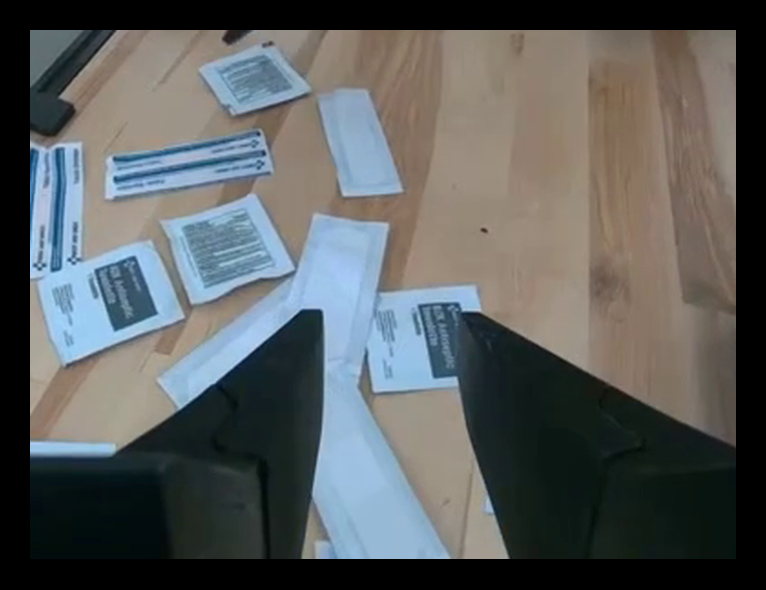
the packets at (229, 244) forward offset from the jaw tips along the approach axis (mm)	176
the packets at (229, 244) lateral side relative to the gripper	left
